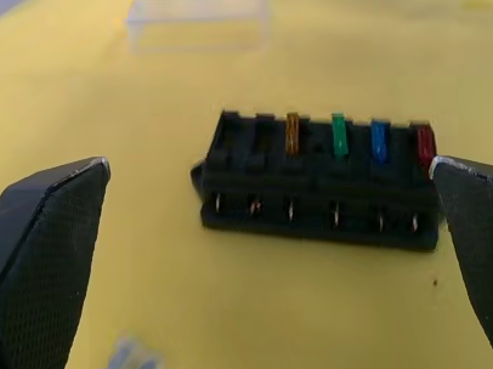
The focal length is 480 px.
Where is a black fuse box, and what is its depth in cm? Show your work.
Position in the image: (261, 186)
Edge pixels: (312, 238), (319, 122)
Size in the image = sqrt((319 - 312)**2 + (238 - 122)**2) = 116 px
Actual size ~ 4.8 cm
Distance from the camera = focal length * actual size / size in the image = 480 * 4.8 / 116 = 19.9 cm
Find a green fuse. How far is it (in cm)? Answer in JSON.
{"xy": [339, 123], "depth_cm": 19.2}
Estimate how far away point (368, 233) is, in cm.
18.6
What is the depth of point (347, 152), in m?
0.18
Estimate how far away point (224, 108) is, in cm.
26.3
